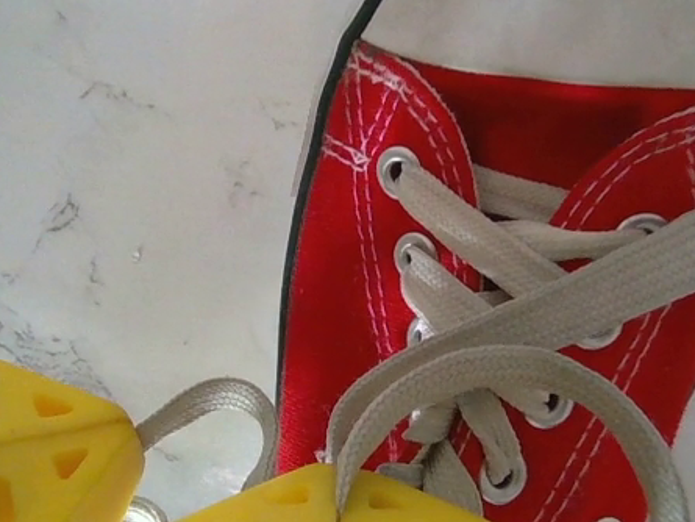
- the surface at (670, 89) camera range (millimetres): 97
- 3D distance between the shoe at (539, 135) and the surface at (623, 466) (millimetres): 61
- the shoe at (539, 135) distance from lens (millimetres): 107
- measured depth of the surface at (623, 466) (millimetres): 110
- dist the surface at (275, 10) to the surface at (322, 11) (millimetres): 13
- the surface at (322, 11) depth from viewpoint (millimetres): 153
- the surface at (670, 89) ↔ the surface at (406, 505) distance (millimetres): 75
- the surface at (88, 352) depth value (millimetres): 182
